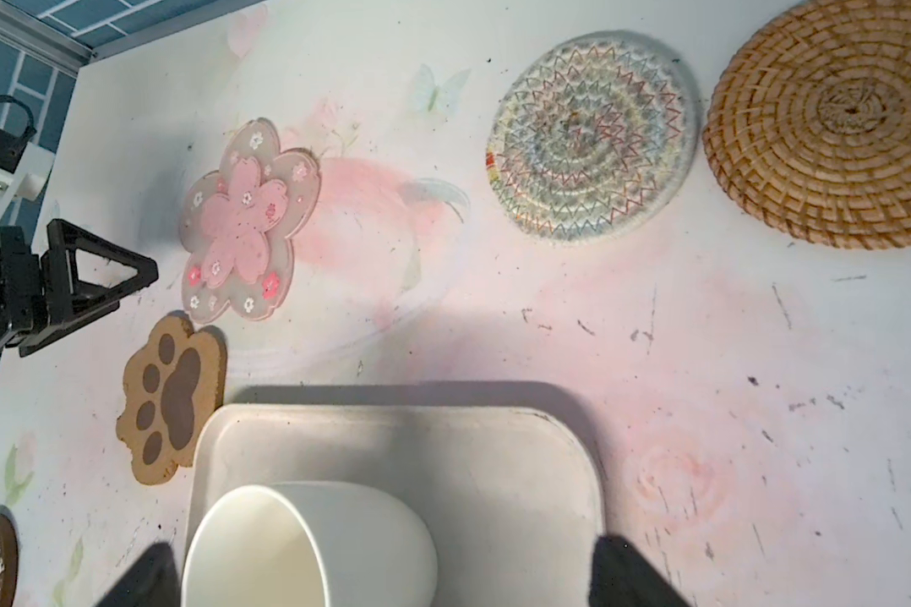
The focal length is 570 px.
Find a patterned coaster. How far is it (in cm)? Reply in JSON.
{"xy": [591, 145], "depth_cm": 29.8}
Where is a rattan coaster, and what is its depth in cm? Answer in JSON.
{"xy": [884, 100], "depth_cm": 23.0}
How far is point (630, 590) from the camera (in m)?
0.079
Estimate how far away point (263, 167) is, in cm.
45.2
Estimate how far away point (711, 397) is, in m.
0.241
